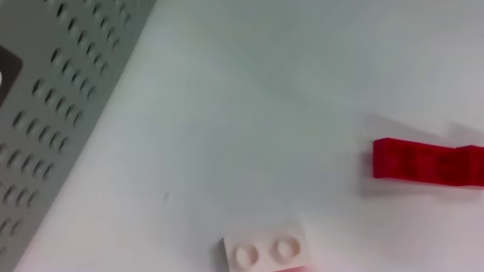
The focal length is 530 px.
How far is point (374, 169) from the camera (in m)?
0.21
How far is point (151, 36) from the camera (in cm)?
23.4
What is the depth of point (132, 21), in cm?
20.5
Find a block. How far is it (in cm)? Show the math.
Pixel: (273, 255)
Edge pixels: (229, 266), (307, 251)
Size in pixels = √((307 − 229)² + (266 − 251)²) = 79 px
Actual size ≈ 3.0 cm
Depth = focal length × actual size / size in pixels = 530 × 3.0 / 79 = 20.1 cm
